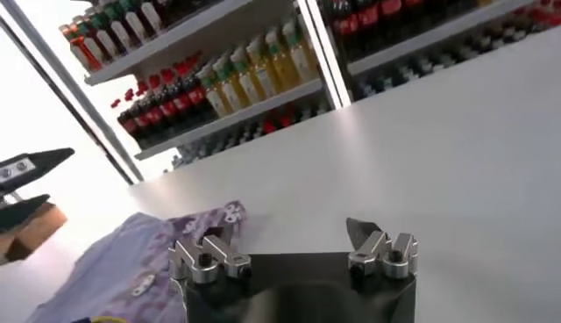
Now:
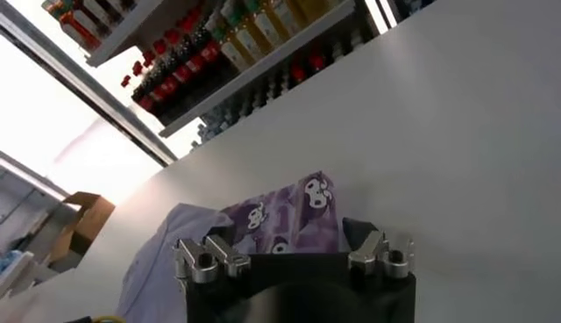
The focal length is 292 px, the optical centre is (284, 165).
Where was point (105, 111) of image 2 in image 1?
[88, 125]
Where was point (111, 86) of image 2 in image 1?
[100, 105]
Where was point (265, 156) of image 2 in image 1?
[211, 186]
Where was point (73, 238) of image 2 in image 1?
[12, 244]
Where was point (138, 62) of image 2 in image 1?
[131, 90]
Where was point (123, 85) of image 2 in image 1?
[112, 106]
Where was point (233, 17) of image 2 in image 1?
[222, 72]
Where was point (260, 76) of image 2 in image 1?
[237, 124]
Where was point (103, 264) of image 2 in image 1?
[53, 256]
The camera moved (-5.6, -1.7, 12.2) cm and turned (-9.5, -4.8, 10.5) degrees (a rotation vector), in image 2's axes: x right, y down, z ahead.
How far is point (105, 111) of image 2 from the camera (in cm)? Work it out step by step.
In image 1: (88, 125)
Lens distortion: small
Without the rotation = (88, 125) rotated by (9.5, 4.8, -10.5) degrees = (109, 112)
Shift in x = 109 - 105 = 4 px, too small to triangulate
Depth by eye: about 107.2 cm
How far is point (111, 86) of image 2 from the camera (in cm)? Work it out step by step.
In image 1: (100, 105)
Lens distortion: small
Without the rotation = (100, 105) rotated by (9.5, 4.8, -10.5) degrees = (114, 90)
Shift in y = 90 - 86 = 4 px, too small to triangulate
Depth by eye: about 183.1 cm
